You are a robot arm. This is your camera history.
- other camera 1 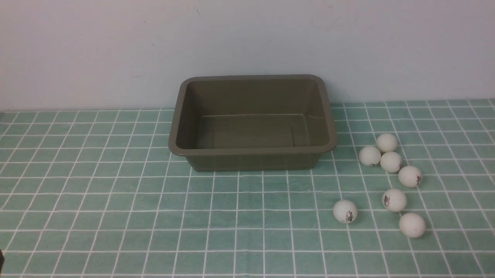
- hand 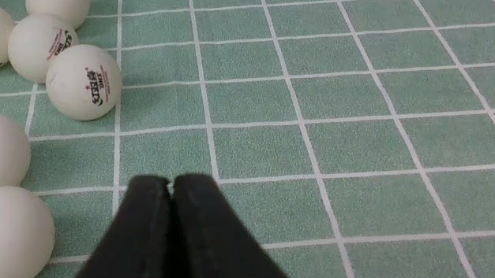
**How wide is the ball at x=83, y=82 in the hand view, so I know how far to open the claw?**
3.9 centimeters

